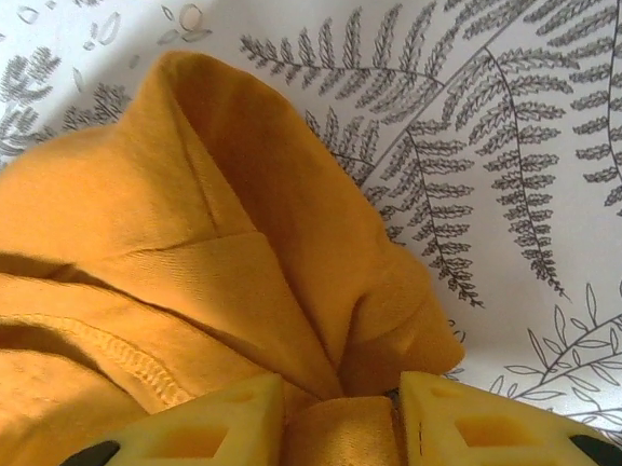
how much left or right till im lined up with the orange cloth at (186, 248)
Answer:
Left 3.3 cm.
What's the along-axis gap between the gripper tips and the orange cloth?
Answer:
Roughly 1.1 cm.
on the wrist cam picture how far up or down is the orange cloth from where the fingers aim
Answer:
Up 3.0 cm.
